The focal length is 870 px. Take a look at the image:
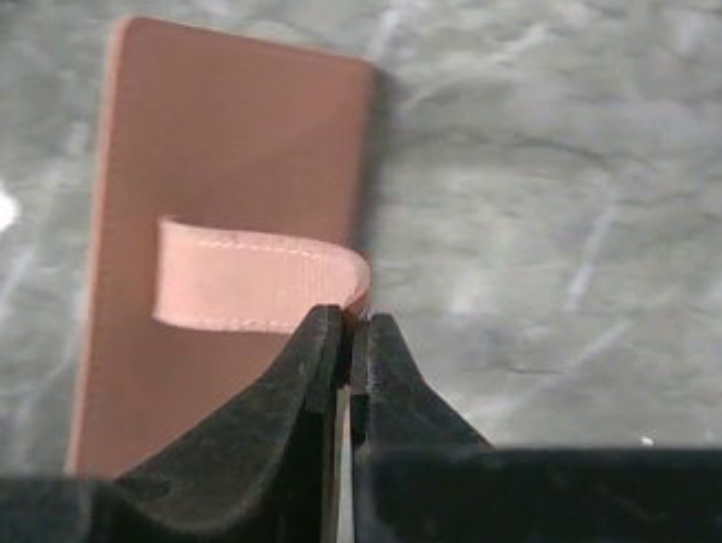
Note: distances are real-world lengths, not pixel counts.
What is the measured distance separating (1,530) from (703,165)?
20.9cm

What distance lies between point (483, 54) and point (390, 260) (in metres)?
0.06

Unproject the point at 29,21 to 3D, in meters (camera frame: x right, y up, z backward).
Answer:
(-0.103, 0.078, -0.270)

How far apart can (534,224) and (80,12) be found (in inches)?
5.94

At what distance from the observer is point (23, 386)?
0.29m

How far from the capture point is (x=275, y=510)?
69mm

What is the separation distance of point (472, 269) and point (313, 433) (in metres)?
0.15

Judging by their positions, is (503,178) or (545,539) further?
(503,178)

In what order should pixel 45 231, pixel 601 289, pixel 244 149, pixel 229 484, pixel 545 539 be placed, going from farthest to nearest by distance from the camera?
pixel 45 231
pixel 601 289
pixel 244 149
pixel 229 484
pixel 545 539

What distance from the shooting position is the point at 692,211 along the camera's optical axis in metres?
0.22

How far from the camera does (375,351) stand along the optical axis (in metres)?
0.12

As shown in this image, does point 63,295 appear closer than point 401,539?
No

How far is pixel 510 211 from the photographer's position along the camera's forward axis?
0.23 meters

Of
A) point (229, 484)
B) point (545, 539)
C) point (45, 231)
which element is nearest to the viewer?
point (545, 539)

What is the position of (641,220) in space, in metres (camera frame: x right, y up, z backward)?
(0.072, 0.013, -0.221)

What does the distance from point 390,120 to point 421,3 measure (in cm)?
3.2

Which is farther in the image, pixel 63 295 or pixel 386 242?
pixel 63 295

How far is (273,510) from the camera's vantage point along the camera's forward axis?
0.223 ft

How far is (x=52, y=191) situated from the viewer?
0.28 m

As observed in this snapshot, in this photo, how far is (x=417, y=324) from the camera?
24.5cm

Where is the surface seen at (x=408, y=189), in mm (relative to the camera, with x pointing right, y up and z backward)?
(13, 23, -239)

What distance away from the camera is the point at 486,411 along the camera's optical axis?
0.795ft

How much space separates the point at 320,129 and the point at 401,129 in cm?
3.1
